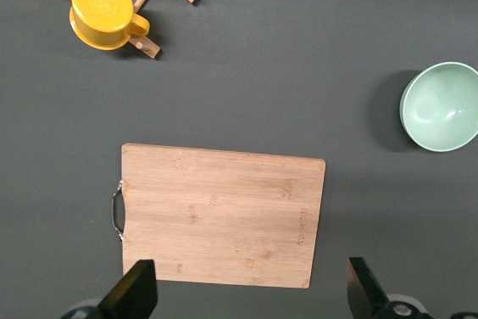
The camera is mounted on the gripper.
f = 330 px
Is the cutting board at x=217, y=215 left or right of the robot hand? Left.
What's the depth of the cutting board in this frame? Roughly is fine. Roughly 56 cm.
